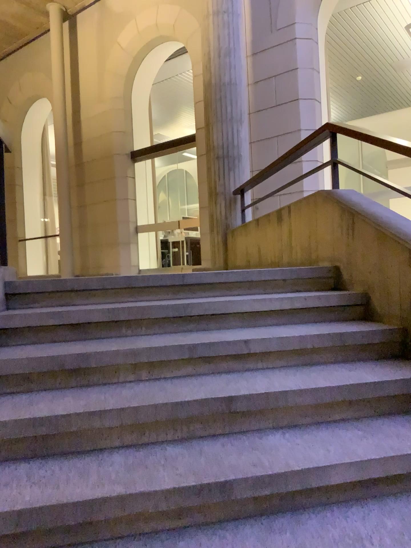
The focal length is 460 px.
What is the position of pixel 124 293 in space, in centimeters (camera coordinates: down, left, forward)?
(14, 45, 255)

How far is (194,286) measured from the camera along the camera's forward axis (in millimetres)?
2674

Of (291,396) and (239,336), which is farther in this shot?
(239,336)

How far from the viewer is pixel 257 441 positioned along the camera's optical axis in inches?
63.5

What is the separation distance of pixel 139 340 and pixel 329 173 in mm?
1795

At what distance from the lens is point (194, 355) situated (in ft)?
6.71

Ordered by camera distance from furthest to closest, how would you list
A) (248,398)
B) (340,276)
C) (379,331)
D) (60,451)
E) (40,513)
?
(340,276) → (379,331) → (248,398) → (60,451) → (40,513)

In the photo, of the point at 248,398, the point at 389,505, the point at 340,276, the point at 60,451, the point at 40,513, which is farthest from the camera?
the point at 340,276

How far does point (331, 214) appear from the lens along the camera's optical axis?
9.48ft

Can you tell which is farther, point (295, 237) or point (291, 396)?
point (295, 237)

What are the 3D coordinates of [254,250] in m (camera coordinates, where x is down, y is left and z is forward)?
(-0.17, -0.48, 4.41)

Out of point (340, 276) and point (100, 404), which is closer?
point (100, 404)

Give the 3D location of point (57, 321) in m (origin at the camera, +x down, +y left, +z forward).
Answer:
(0.27, 0.74, 2.30)

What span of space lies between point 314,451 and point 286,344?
0.65m

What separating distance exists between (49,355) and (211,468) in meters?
0.91

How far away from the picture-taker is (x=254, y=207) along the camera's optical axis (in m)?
4.56

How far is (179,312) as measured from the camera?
2.37 meters

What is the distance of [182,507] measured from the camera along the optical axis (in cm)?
137

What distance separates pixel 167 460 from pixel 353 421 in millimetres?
758

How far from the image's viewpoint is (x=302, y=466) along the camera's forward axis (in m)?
1.43

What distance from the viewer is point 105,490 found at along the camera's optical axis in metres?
1.33

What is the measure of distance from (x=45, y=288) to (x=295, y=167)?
2.27 metres

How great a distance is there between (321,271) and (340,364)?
2.79 ft
